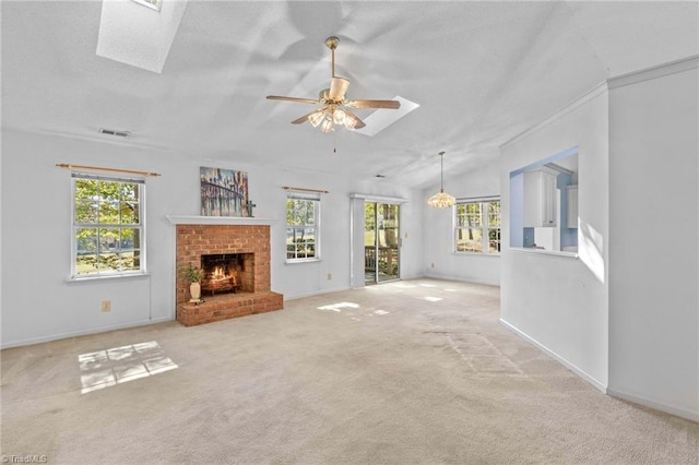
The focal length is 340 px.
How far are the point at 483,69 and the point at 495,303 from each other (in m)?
4.12

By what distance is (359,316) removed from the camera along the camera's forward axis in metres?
5.21

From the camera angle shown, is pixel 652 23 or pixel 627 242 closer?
pixel 652 23

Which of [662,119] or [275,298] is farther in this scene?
[275,298]

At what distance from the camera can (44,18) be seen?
2412 millimetres

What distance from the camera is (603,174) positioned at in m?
2.82

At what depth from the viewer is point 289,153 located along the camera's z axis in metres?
5.51

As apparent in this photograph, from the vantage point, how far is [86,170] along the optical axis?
4.27 m

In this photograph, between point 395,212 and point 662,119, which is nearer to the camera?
point 662,119

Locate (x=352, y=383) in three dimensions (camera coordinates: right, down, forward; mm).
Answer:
(24, 1306, 2908)

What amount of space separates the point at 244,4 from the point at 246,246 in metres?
3.89

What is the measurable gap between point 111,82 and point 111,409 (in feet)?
9.25

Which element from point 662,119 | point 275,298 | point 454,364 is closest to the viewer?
point 662,119

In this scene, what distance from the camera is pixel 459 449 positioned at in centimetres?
204

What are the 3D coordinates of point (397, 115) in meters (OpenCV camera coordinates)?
(0.67, -1.66, 4.75)

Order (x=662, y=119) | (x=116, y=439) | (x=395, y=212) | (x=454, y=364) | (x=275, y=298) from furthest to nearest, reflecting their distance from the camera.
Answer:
(x=395, y=212), (x=275, y=298), (x=454, y=364), (x=662, y=119), (x=116, y=439)

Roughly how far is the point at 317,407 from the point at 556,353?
256 cm

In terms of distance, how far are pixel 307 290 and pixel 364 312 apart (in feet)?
5.42

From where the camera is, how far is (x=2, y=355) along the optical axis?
141 inches

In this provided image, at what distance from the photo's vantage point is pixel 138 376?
306 centimetres

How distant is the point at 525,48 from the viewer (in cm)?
301

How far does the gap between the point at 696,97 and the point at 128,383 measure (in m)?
4.94

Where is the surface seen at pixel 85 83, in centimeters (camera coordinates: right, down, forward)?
(-244, -138, 312)
